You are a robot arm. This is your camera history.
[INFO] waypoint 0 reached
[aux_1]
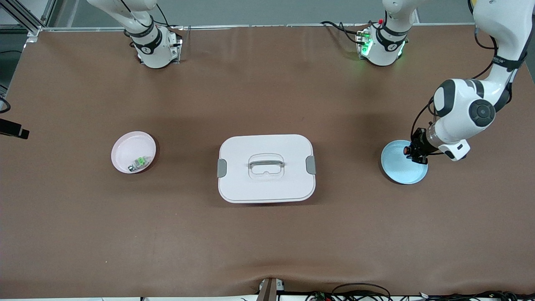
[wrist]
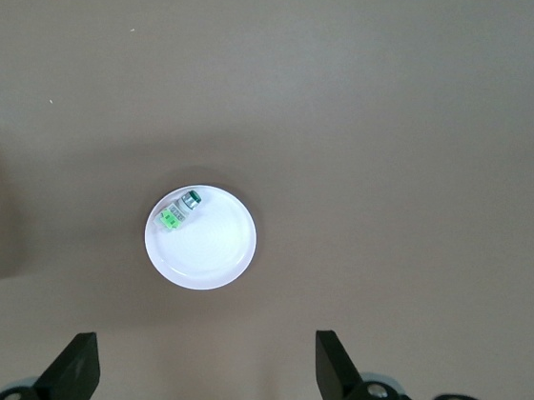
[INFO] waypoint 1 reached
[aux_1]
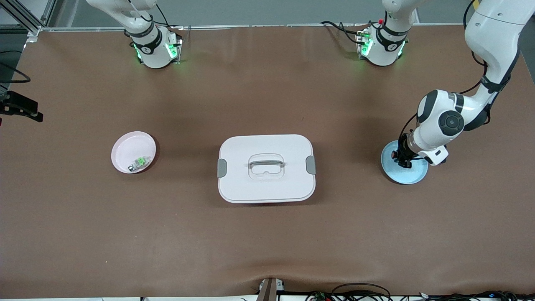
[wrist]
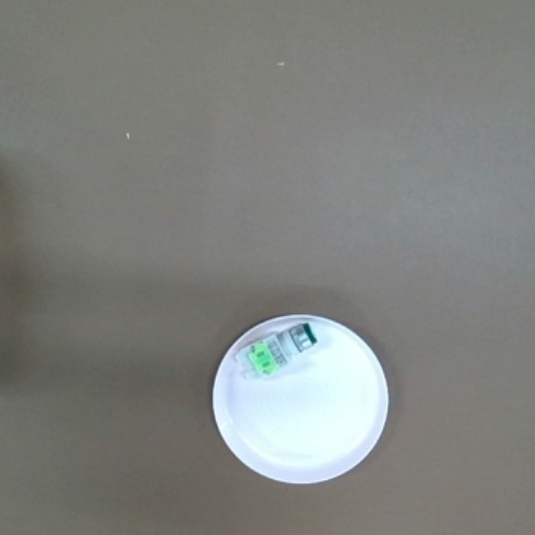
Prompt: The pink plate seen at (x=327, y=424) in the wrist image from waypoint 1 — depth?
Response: 64.1 centimetres

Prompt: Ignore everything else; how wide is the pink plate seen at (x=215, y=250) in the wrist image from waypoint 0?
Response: 18.5 centimetres

